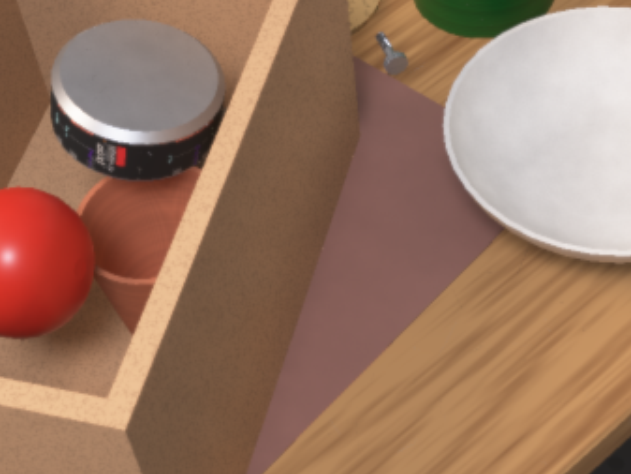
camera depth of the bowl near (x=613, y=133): 79 centimeters
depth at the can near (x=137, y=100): 68 centimeters
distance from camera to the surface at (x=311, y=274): 75 centimeters
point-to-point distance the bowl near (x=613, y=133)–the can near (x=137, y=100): 28 centimeters
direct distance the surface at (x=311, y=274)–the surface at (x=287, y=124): 12 centimeters
